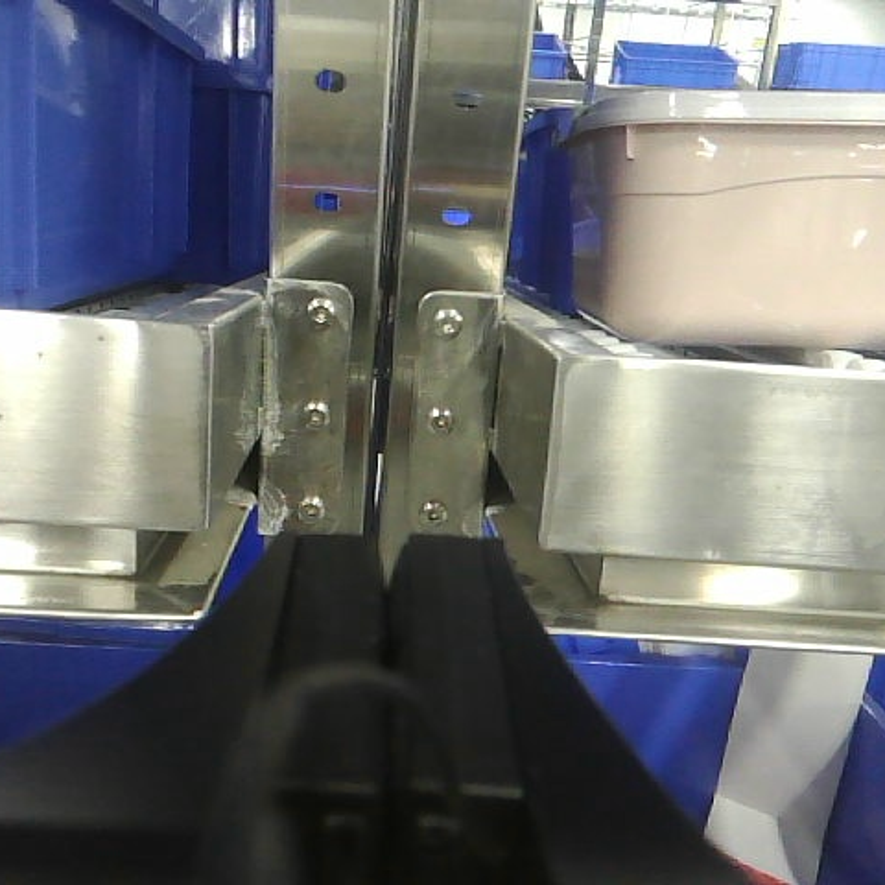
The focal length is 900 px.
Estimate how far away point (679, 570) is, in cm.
31.5
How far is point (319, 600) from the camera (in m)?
0.097
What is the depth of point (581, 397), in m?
0.285
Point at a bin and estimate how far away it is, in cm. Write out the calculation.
Pixel: (775, 220)
Edges: (770, 346), (773, 92)
Apparent span = sqrt((773 - 770)^2 + (346 - 92)^2) = 254 px
Real span ≈ 14.7 cm
Depth = focal length * real span / apparent span = 900 * 14.7 / 254 = 52.1 cm
